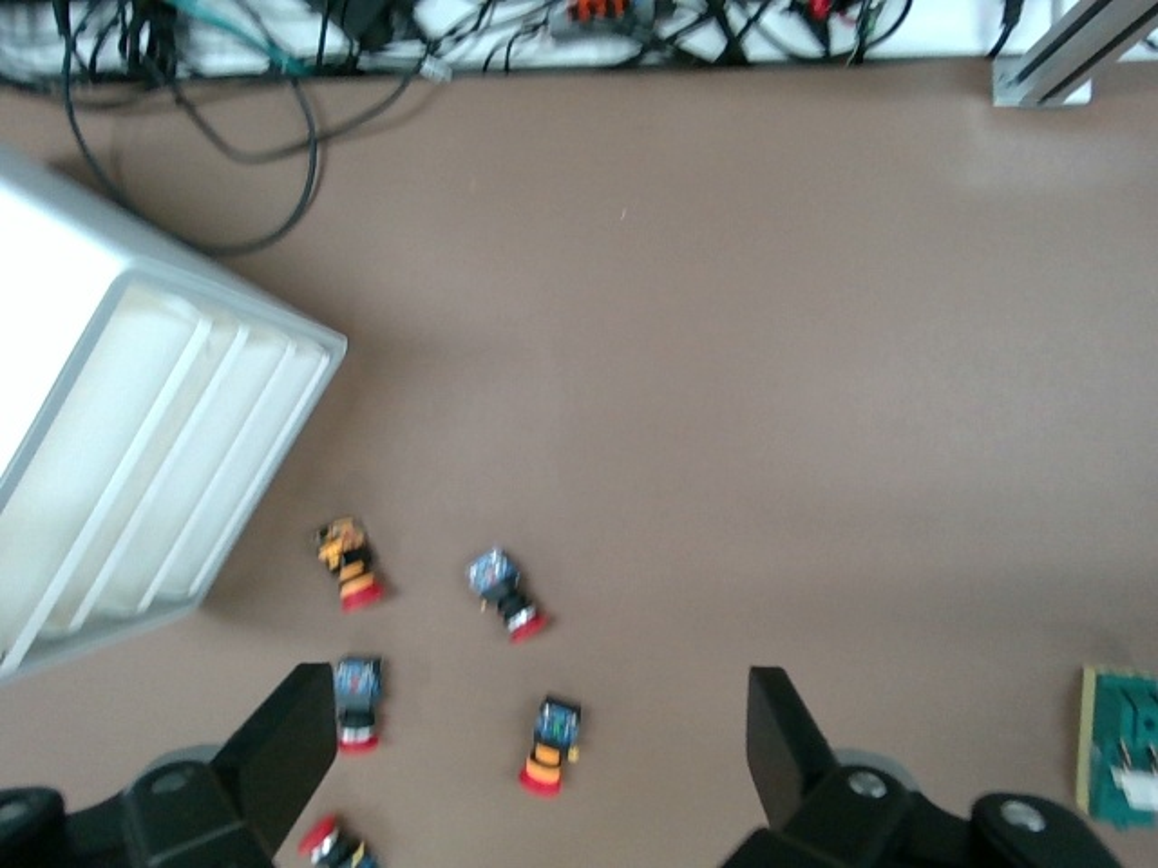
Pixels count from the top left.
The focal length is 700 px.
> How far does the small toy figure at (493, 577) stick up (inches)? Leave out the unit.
1.2
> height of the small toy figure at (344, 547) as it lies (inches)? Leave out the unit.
1.3
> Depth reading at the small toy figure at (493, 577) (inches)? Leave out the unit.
23.5
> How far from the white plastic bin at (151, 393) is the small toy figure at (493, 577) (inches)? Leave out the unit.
11.5
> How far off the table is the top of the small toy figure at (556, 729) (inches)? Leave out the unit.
1.2
